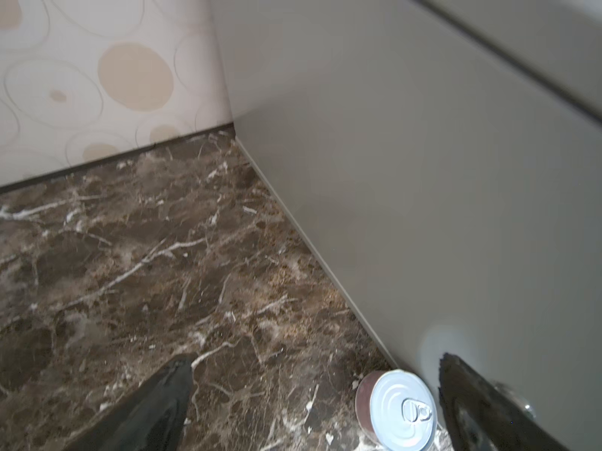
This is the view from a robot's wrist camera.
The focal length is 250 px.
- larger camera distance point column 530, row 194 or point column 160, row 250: point column 160, row 250
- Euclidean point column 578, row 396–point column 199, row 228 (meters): 0.441
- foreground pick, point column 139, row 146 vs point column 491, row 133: point column 491, row 133
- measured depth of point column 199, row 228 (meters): 0.422
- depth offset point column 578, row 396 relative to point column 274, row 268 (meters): -0.260
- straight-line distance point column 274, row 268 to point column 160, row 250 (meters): 0.176
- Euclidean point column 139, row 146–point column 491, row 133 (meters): 0.580
